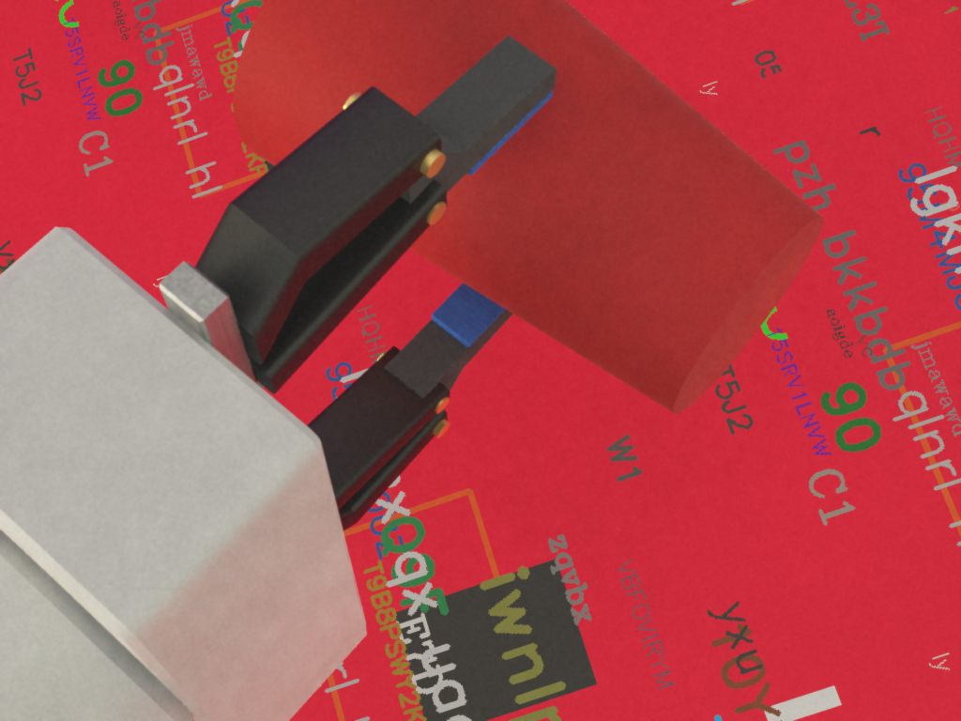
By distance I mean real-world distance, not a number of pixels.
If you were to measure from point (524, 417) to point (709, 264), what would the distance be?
0.483 ft

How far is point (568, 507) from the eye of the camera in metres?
0.385

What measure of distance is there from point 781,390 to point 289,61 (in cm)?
17.9

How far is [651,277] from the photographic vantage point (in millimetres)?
256

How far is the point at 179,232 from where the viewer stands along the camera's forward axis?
1.393 ft

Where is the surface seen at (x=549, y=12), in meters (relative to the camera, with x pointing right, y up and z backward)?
(0.014, 0.070, -0.273)

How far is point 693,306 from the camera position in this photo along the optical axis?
0.834ft

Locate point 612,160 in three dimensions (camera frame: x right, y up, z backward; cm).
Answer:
(2.5, 3.8, -25.8)

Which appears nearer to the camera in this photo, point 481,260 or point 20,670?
point 20,670

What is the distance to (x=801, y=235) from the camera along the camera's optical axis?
10.37 inches

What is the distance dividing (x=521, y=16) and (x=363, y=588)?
0.598ft

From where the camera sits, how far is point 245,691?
25.2 centimetres

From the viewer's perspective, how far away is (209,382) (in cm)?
20.4

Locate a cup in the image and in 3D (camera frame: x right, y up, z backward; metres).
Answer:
(569, 193), at (0.017, 0.032, -0.259)

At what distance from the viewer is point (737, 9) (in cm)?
41.6

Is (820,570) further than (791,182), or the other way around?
(791,182)

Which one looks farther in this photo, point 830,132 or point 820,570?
point 830,132

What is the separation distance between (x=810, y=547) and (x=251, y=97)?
0.195m
